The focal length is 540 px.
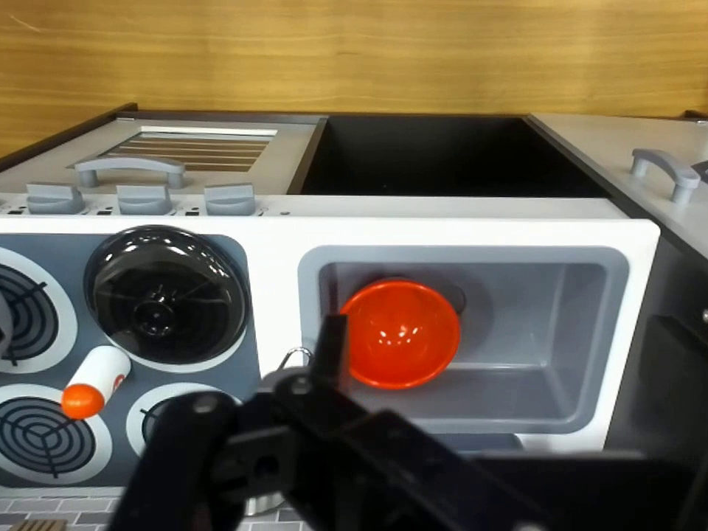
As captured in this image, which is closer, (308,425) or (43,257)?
(308,425)

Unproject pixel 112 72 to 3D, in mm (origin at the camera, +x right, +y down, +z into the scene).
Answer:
(-356, -287, 840)

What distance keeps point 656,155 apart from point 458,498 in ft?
1.395

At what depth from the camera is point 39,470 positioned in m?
0.515

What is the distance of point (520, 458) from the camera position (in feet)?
0.310

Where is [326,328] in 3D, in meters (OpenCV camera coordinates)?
(-0.007, 0.017, 0.144)

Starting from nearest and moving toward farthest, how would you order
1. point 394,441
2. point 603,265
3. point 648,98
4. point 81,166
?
point 394,441 → point 603,265 → point 81,166 → point 648,98

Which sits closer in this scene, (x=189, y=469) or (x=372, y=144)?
(x=189, y=469)

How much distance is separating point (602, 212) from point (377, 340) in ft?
0.689

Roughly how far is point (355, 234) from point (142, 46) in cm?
61.1

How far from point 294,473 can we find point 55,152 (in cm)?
58.5

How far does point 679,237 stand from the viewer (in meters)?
0.341

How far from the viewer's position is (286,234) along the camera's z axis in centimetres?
39.6

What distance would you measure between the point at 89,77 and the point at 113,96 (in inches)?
1.55

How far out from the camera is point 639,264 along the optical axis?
0.363 m

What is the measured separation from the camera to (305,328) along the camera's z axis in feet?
1.436

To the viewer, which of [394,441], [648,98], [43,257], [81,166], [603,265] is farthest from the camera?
[648,98]

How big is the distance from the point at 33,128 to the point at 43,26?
0.508ft

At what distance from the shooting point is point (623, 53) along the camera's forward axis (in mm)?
725

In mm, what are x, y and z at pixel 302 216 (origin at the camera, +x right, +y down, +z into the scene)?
(-37, -35, 392)

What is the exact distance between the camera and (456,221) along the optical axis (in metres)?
0.369

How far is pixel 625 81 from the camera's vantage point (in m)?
0.743

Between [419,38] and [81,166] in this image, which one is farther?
[419,38]
